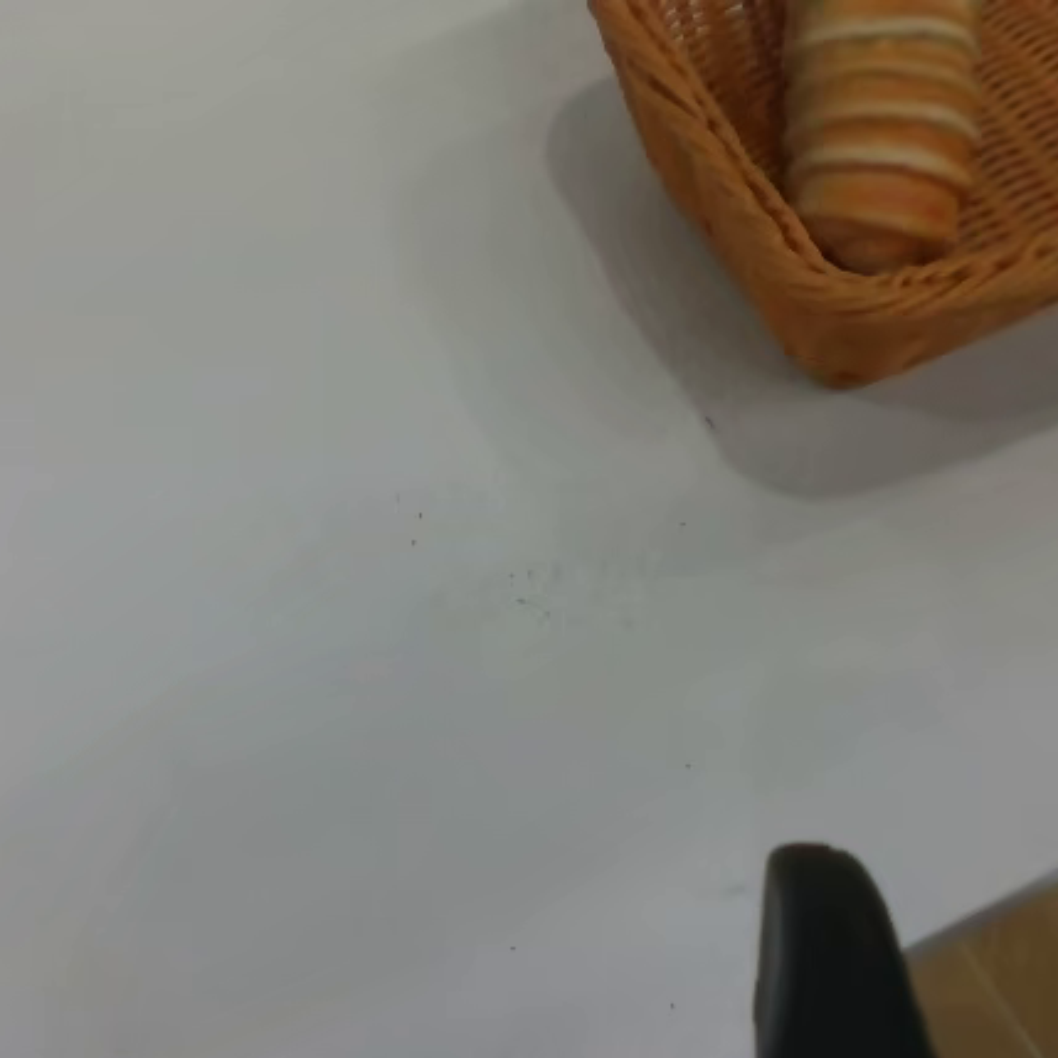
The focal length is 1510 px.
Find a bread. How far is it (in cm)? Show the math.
Position in the image: (871, 124)
Edge pixels: (788, 133), (977, 136)
Size in the image = sqrt((977 - 788)^2 + (136 - 133)^2) = 189 px
True size ≈ 6.1 cm
Distance from the camera = focal length * true size / size in the image = 1510 * 6.1 / 189 = 48.7 cm
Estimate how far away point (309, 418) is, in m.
0.517
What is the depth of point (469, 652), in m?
0.472
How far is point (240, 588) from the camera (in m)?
0.486
